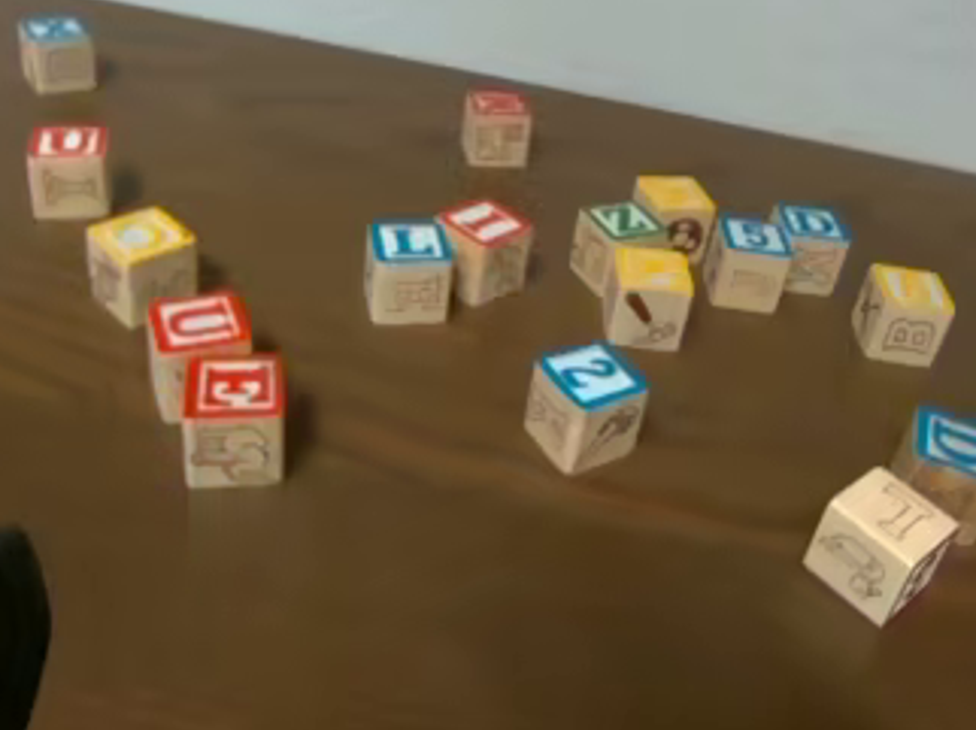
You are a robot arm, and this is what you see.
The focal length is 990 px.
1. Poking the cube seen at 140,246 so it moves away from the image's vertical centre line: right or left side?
right
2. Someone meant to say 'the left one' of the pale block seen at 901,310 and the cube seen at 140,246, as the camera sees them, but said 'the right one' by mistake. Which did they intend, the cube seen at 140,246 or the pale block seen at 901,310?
the cube
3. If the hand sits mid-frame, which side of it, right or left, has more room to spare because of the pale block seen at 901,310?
left
